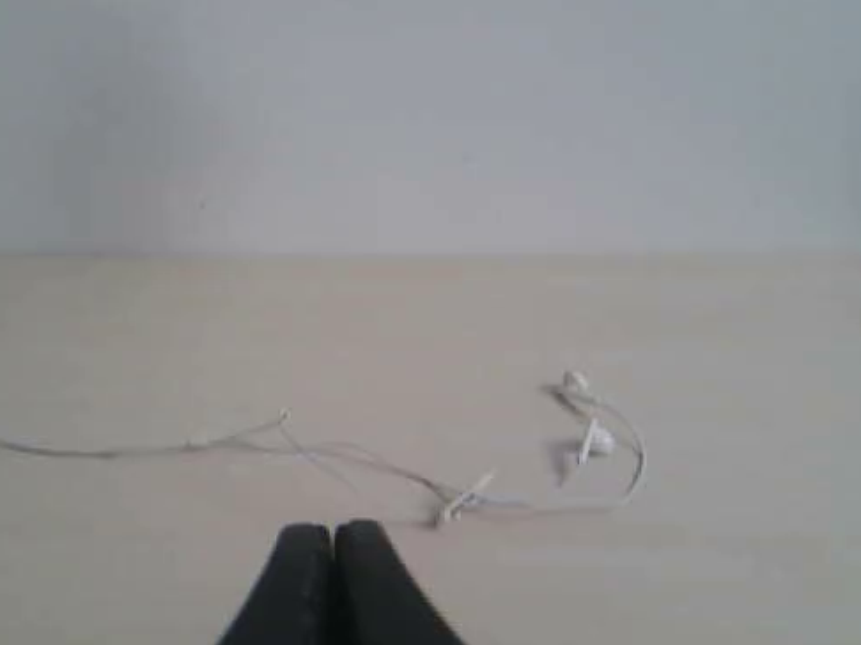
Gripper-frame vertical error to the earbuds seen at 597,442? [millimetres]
144 mm down
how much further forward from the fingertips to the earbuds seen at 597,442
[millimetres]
Approx. 327 mm
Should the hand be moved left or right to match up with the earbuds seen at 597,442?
Right
